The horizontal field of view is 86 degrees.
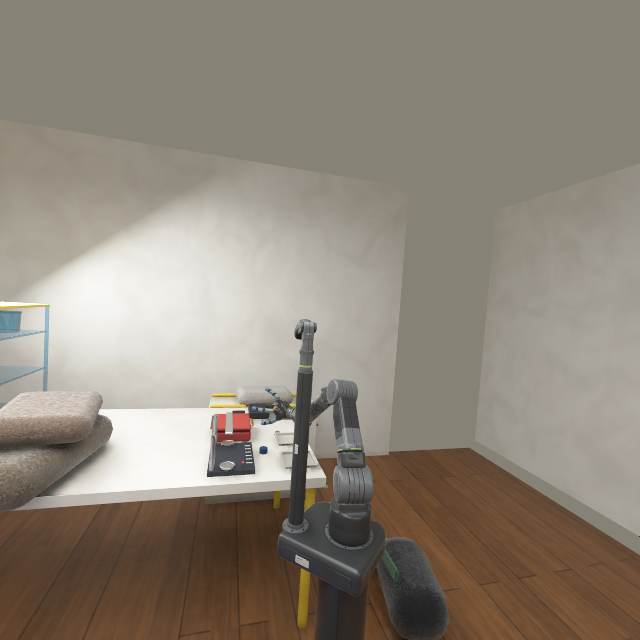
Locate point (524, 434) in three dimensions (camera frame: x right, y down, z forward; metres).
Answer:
(2.185, 1.223, 3.666)

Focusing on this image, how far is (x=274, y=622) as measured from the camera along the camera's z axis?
172.5 cm

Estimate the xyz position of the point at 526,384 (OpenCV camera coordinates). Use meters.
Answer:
(2.211, 0.691, 3.674)

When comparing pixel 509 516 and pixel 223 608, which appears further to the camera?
pixel 509 516

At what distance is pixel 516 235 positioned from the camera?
3.908 m

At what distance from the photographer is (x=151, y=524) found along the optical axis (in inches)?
94.16

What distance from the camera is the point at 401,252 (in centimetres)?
365.9

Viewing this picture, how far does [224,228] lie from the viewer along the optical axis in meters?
3.194

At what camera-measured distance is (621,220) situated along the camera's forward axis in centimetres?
285.4

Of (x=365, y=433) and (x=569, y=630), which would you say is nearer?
(x=569, y=630)

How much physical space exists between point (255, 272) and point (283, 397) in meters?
1.237

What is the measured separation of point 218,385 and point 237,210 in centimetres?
166.2

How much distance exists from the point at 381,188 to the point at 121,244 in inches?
99.75

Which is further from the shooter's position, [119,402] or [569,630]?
[119,402]

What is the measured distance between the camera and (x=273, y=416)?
2460mm

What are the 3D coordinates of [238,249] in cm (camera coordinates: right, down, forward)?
(-76.9, -66.5, 323.7)

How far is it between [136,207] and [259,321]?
1462 millimetres

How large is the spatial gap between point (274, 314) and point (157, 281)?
1.091 metres

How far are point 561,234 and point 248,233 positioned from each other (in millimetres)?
3052

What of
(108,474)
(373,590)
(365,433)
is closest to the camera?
(108,474)

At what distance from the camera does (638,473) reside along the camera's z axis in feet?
8.680

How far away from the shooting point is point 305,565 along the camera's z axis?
1077 mm

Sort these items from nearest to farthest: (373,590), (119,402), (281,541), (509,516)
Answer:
(281,541) → (373,590) → (509,516) → (119,402)
